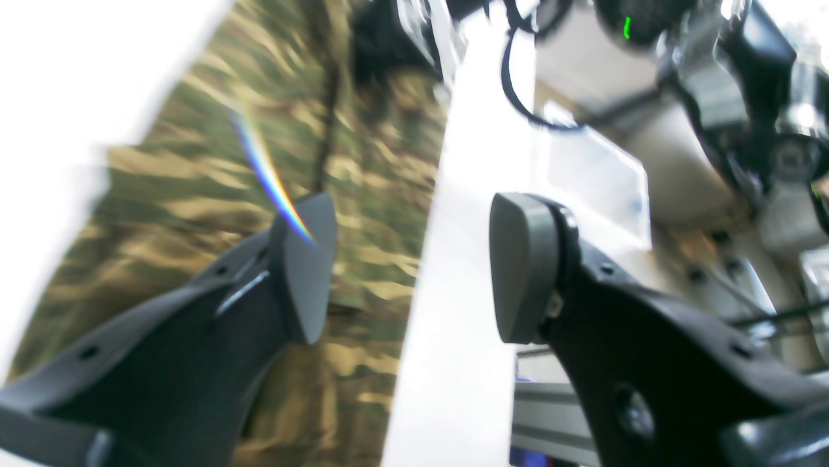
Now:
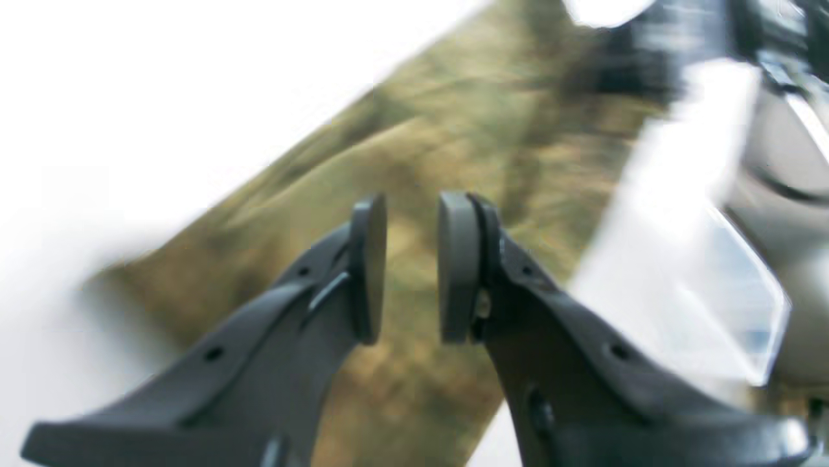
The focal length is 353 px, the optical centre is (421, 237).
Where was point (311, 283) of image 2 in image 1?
on the gripper
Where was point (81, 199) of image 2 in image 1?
out of view
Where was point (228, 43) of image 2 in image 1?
out of view
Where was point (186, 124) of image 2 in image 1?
out of view
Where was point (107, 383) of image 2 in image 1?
out of view
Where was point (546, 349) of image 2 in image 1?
on the gripper
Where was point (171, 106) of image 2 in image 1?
out of view
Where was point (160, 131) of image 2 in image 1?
out of view
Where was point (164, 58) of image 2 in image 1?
out of view
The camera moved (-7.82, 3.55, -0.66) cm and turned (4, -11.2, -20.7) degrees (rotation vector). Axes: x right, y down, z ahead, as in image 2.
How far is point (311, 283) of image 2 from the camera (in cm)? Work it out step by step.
Match in image 1: it moves with the camera, so can't triangulate
Depth by eye ≈ 7.3 cm
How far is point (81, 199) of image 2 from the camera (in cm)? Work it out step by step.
Match in image 1: out of view, so can't triangulate
Depth by eye ≈ 17.1 cm
